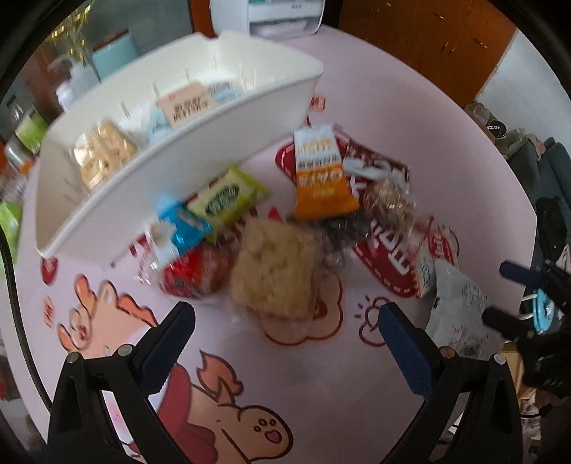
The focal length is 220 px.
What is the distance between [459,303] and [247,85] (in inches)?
14.66

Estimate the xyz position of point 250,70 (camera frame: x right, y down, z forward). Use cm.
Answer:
(-4.6, -23.9, 23.4)

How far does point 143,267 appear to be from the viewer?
173 millimetres

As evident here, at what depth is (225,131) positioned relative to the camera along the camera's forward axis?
15.5 cm

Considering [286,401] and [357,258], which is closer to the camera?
[286,401]

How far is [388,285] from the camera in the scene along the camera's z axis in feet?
0.59

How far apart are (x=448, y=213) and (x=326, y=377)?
230 mm

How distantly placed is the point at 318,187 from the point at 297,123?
0.10 meters

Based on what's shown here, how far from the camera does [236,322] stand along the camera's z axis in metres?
0.17

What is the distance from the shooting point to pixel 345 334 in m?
0.17

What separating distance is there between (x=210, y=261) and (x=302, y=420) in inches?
6.02

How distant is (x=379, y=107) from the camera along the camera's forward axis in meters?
0.27

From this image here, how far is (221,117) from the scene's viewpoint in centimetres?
13.9

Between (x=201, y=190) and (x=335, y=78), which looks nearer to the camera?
(x=201, y=190)

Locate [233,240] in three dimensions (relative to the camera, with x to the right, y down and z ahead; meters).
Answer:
(-0.043, -0.002, 0.187)

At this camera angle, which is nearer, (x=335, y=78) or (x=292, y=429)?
(x=292, y=429)

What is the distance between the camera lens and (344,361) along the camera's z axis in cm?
15.8
